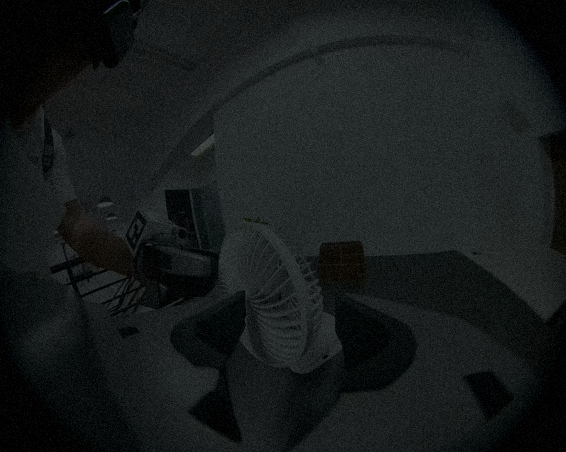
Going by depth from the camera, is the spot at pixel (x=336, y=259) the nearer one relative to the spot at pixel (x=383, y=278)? no
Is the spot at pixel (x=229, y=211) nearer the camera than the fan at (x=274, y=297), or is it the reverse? the fan at (x=274, y=297)
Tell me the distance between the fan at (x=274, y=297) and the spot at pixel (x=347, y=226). 68.7 cm
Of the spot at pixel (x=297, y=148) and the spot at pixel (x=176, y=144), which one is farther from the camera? the spot at pixel (x=176, y=144)
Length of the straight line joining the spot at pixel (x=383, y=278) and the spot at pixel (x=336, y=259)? 21.9 cm
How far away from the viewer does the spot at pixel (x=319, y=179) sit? 69.6 cm
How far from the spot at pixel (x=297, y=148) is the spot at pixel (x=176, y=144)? 167.3 cm
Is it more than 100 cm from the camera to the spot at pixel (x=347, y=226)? no
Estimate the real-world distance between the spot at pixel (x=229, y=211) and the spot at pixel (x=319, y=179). 75.1 cm
